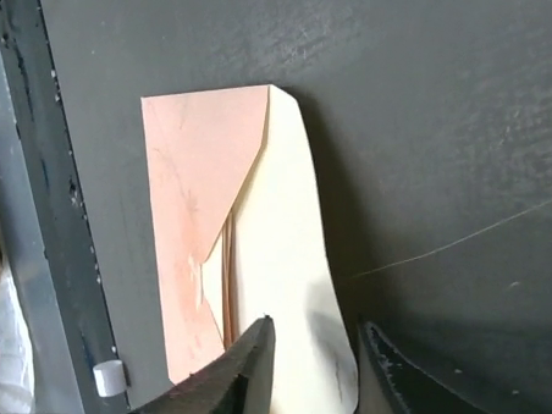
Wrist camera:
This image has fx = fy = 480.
From the image, the width of the small white cap seen at (x=110, y=371) is estimated at 2.2cm.
When the small white cap seen at (x=110, y=371) and the envelope seen at (x=241, y=252) are compared by distance to the camera, the closer is the envelope.
